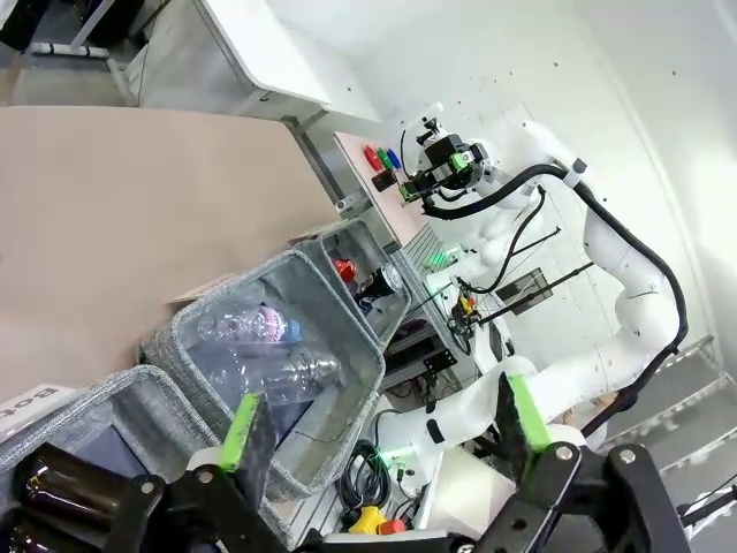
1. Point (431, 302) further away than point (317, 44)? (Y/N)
N
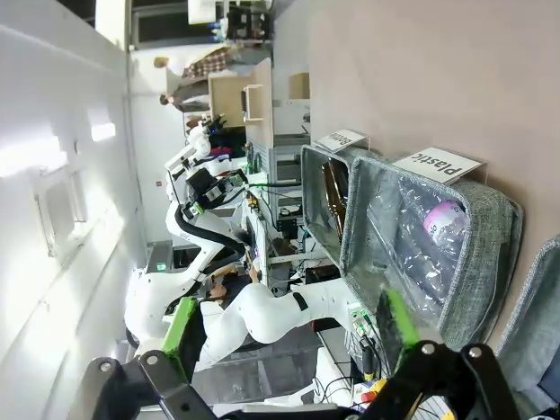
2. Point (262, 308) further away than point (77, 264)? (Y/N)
N
